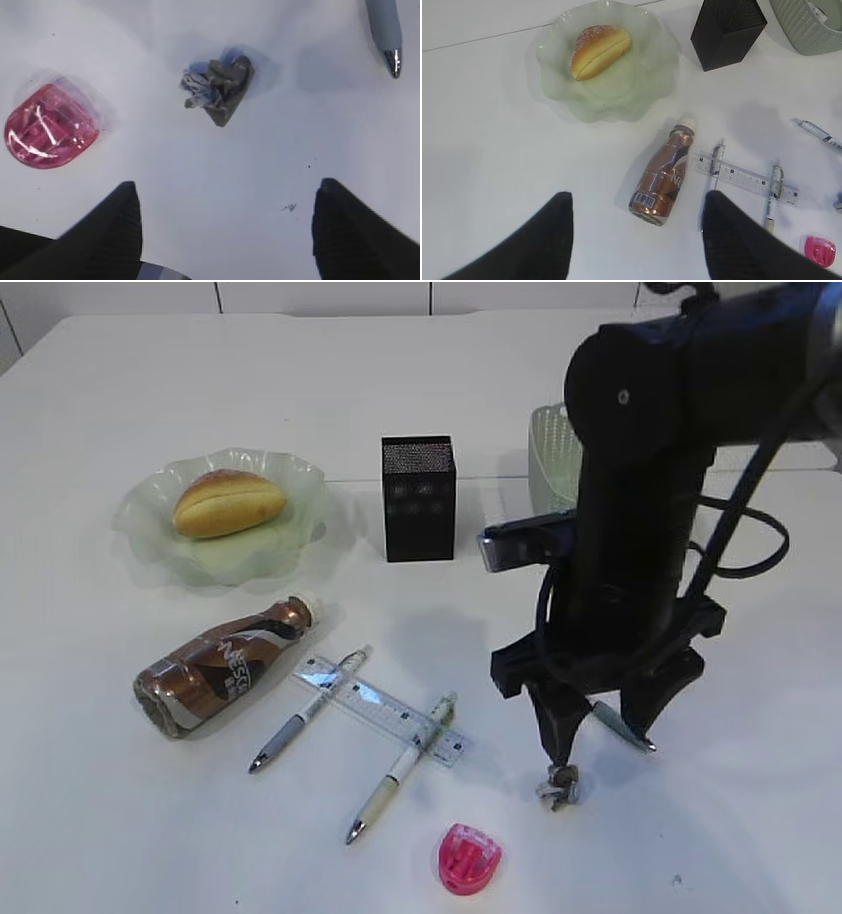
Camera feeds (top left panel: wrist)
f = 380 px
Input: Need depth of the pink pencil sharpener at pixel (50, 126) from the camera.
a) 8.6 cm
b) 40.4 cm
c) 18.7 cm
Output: c) 18.7 cm
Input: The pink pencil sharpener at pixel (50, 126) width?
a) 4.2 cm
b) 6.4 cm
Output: a) 4.2 cm
